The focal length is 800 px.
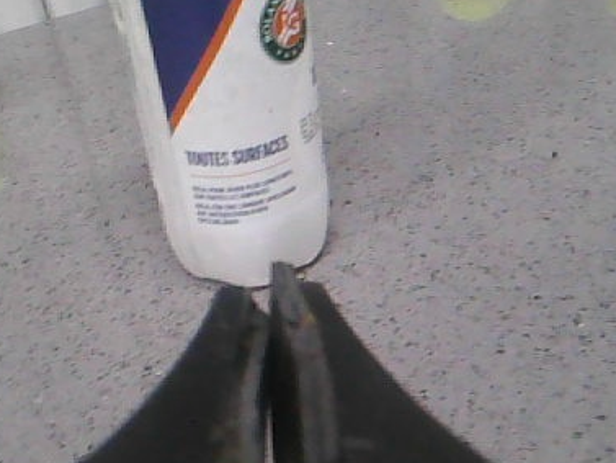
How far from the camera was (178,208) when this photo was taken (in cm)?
31.5

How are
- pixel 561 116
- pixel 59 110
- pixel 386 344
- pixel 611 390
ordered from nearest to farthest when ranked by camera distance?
pixel 611 390 → pixel 386 344 → pixel 561 116 → pixel 59 110

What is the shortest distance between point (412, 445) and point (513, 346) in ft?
0.743

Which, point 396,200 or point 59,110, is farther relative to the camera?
point 59,110

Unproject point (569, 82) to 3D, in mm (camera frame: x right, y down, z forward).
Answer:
(143, -82, 443)

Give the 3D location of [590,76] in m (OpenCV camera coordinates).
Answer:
(0.156, -0.086, 0.447)

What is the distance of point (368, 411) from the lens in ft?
0.282

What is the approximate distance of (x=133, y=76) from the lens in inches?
11.32

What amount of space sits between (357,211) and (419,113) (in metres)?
0.094

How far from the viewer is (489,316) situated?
0.309m

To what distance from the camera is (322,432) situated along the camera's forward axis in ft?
0.276

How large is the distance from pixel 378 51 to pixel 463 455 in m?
0.446

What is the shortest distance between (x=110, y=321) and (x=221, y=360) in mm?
243

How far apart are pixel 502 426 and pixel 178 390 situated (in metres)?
0.200

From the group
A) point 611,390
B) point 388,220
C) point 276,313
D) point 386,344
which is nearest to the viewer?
point 276,313

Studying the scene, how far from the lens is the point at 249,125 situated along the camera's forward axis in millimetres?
287

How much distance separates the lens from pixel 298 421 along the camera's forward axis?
0.095 meters

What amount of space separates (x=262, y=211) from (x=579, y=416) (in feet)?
0.427

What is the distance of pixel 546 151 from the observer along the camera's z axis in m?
0.393

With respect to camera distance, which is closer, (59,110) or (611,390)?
(611,390)

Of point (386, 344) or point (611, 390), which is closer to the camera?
point (611, 390)

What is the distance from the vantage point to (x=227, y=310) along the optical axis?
113 mm

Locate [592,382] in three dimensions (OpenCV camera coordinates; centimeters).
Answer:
(9.5, 4.9, 28.1)
